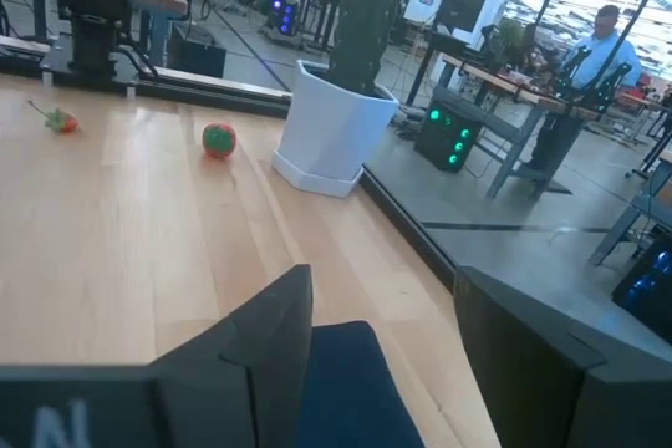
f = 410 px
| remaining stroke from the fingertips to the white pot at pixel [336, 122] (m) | 0.401 |
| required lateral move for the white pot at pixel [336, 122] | left |
